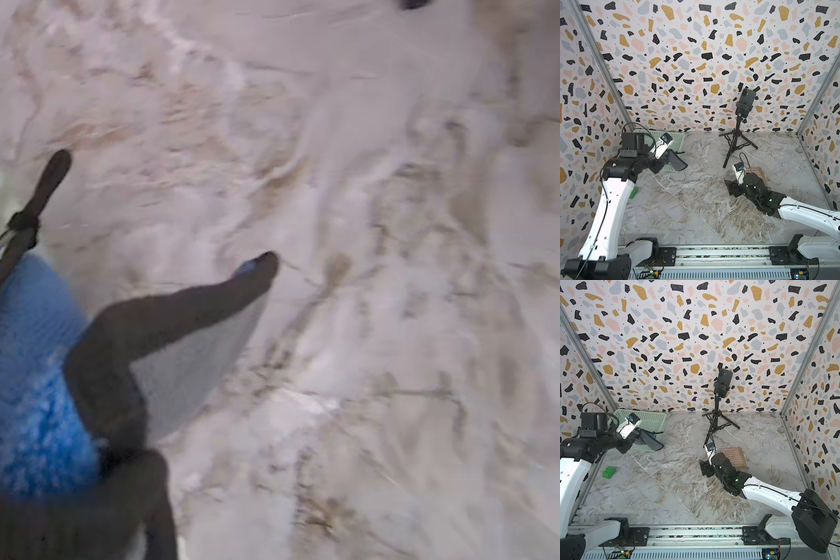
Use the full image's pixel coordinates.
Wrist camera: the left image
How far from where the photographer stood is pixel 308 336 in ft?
1.312

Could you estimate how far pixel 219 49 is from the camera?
0.445m

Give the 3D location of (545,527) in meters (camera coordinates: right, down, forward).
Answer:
(0.118, 0.109, 0.379)

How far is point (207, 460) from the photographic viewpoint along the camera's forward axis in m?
0.383

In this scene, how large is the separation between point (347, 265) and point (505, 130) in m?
0.116

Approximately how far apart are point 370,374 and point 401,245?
0.072 m

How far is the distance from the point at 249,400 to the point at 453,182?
0.166 m

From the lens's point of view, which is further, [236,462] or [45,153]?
[45,153]

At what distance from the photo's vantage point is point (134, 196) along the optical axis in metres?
0.421

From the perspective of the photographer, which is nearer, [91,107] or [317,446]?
[317,446]

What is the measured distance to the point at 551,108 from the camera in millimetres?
431

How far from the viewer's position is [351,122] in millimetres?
431

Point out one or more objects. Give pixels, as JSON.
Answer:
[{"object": "dishcloth", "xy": [36, 409]}]

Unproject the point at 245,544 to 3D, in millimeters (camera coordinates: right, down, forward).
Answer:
(-22, 132, 374)

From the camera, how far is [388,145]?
42.8 centimetres

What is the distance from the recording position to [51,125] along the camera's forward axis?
0.434 metres

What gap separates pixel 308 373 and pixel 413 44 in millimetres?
204
